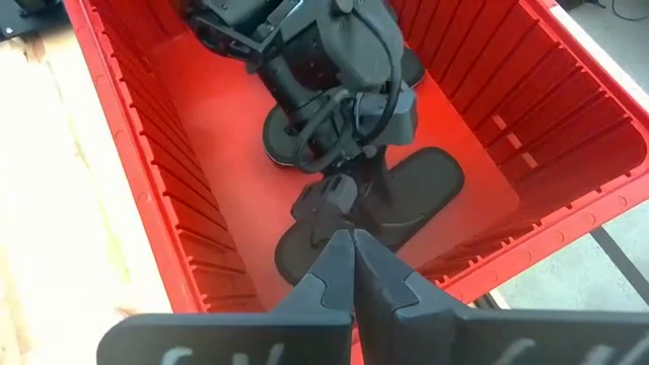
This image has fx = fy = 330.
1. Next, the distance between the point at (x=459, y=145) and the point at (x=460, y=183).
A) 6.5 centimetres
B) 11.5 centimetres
A
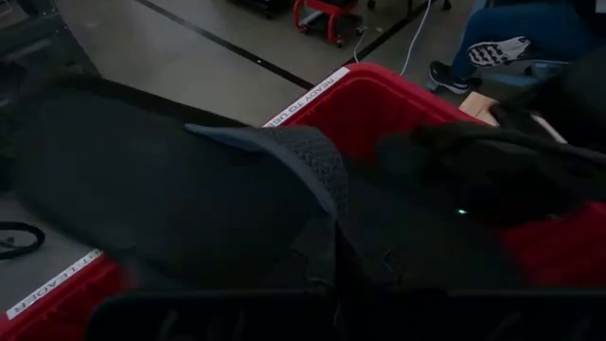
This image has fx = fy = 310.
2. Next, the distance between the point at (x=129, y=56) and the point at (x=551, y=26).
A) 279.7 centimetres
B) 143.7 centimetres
A
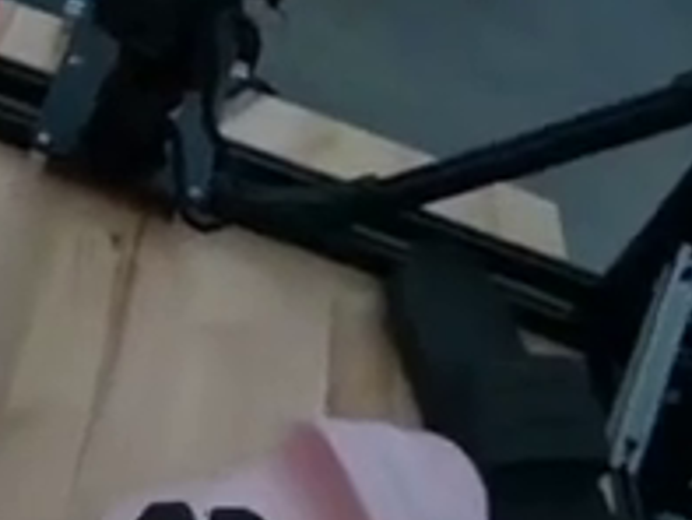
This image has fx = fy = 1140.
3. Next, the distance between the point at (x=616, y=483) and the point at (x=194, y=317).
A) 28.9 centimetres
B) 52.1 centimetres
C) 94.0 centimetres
A
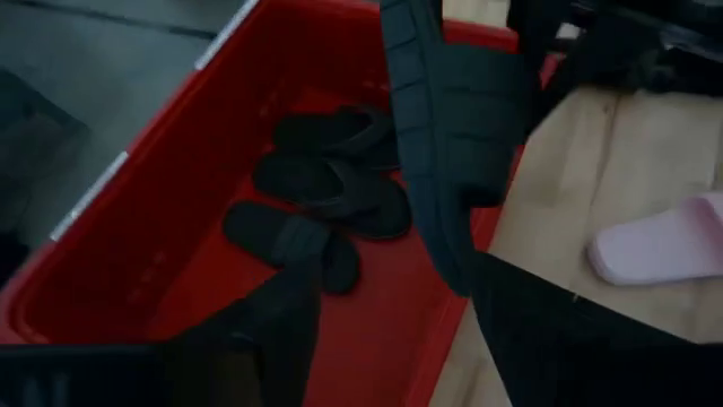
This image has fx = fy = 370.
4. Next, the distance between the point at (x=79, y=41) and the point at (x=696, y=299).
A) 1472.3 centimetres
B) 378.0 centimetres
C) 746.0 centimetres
B
